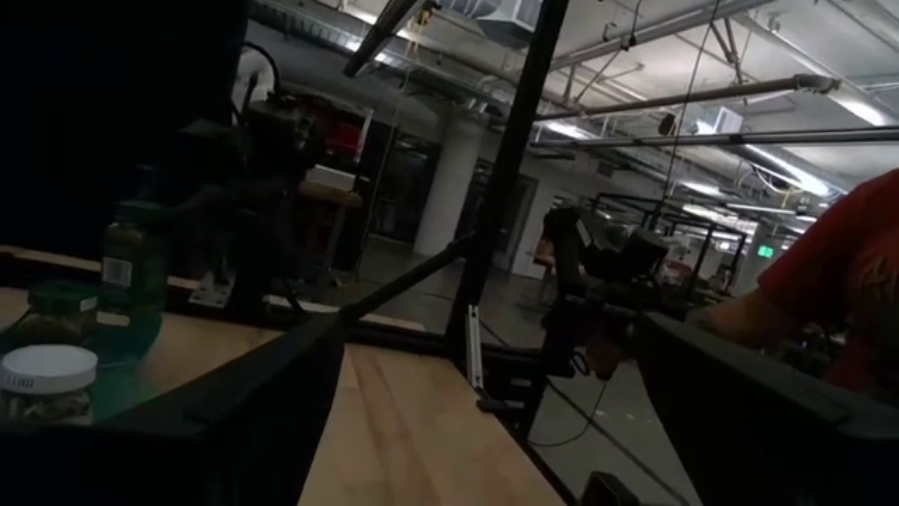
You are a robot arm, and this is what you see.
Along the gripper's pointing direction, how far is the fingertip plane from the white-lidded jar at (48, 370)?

Approximately 13.5 cm.

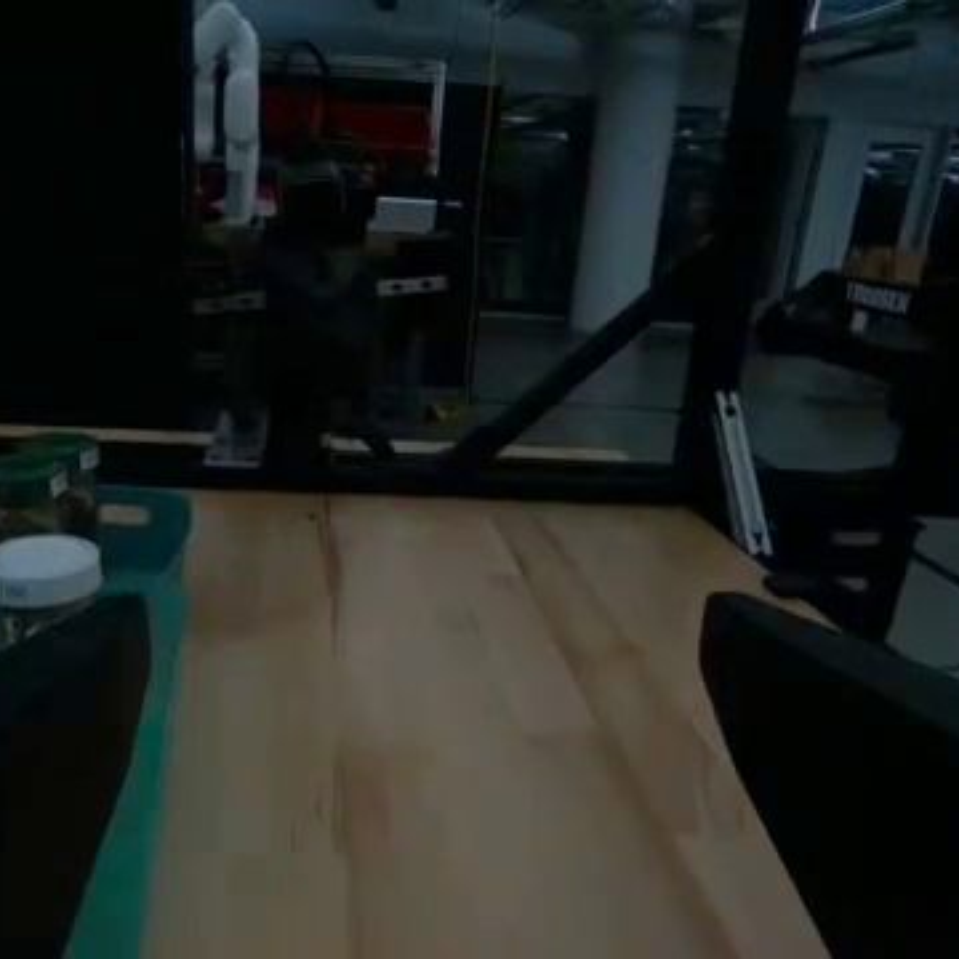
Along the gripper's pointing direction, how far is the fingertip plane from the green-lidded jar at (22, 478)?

Approximately 33.5 cm.

